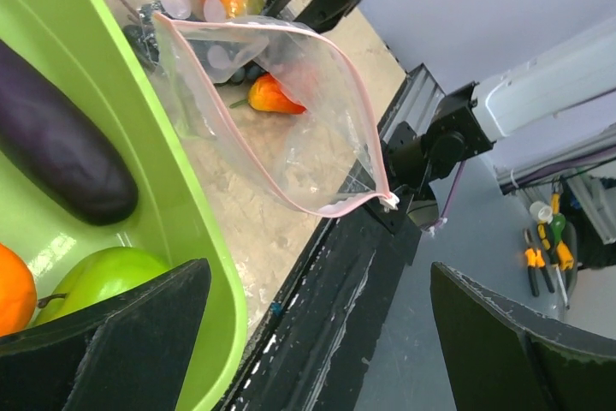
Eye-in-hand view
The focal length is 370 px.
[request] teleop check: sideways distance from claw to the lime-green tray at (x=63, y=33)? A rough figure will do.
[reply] 18 cm left
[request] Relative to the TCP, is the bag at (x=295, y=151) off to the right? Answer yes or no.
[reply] no
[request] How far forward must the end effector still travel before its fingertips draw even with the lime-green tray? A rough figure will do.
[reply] approx. 18 cm
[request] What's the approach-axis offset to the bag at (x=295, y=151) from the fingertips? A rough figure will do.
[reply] approx. 25 cm
